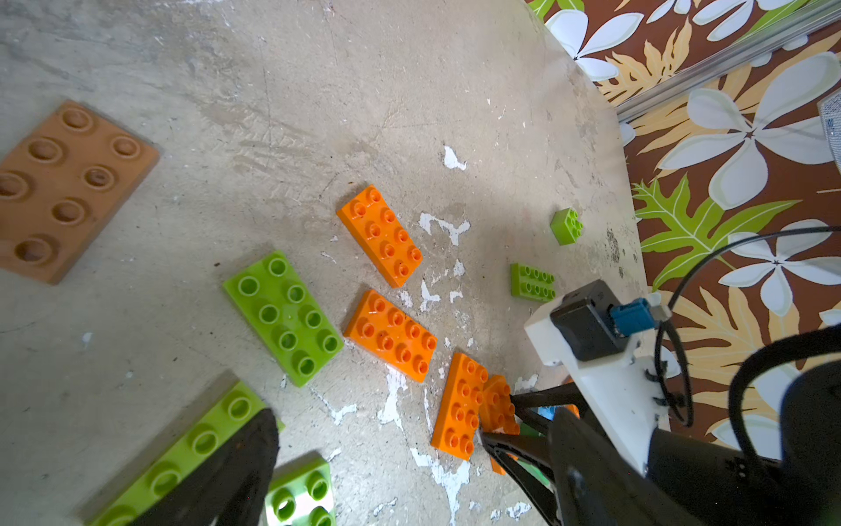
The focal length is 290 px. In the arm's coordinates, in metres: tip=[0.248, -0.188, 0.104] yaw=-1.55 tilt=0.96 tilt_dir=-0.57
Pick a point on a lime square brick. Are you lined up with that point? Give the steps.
Lime square brick: pixel (300, 496)
Where the gripper would land if lowered vertically: (312, 393)
Gap right in the picture ≈ -0.004 m
Gap up in the picture ≈ -0.044 m
Picture right, in the arm's axes = (cos(yaw), sin(yaw)) = (cos(-1.55), sin(-1.55)) = (0.021, -1.000)
Picture up, in the arm's axes = (-sin(yaw), cos(yaw)) = (1.000, 0.021)
Move = gap right * picture right + gap up * picture up = -0.004 * (0.021, -1.000) + (-0.044) * (1.000, 0.021) = (-0.044, 0.003) m
Target = tip + move = (0.248, -0.188) + (-0.044, 0.003) = (0.204, -0.185) m
Length of the move = sqrt((-0.044)^2 + 0.003^2) = 0.044 m
Lined up (within 0.02 m)? 0.044 >= 0.02, so no
